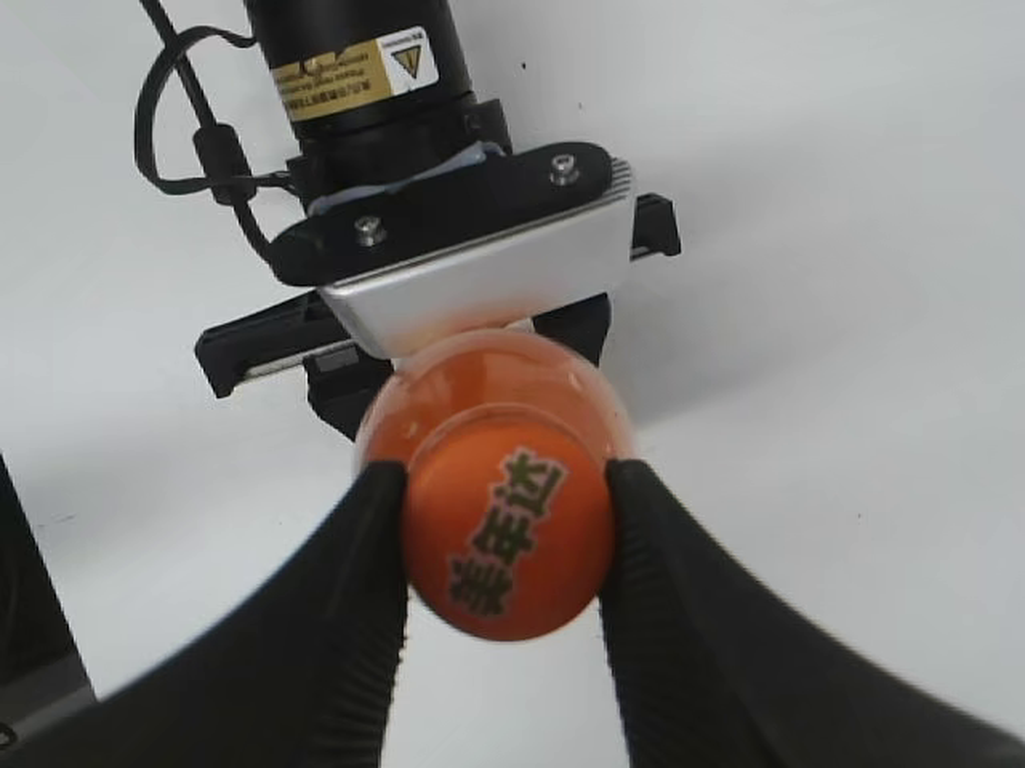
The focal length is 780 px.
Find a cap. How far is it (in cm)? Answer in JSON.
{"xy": [510, 544], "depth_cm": 10.4}
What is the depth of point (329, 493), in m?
0.34
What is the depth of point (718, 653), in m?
0.07
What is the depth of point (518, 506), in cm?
10.4
